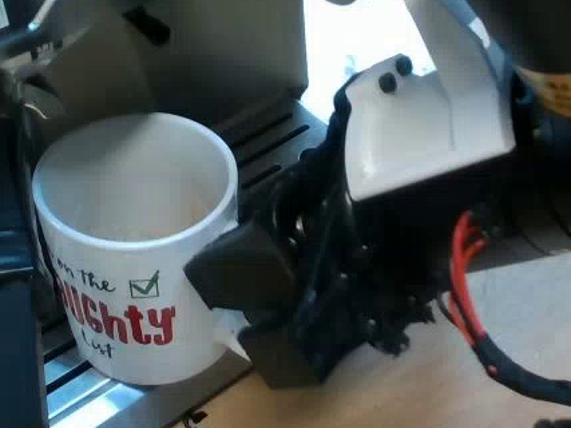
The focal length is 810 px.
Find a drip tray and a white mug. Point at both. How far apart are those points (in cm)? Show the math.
Drip tray: pixel (102, 417), depth ≈ 36.8 cm
White mug: pixel (135, 190), depth ≈ 35.7 cm
Difference in the image plane ≈ 10.3 cm
Depth difference = 36.8 − 35.7 = 1.1 cm
Total distance = √(difference in the image plane² + depth difference²) = √(10.3² + 1.1²) = 10.4 cm
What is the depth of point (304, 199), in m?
0.26
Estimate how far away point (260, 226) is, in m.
0.25
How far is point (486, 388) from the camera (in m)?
0.45
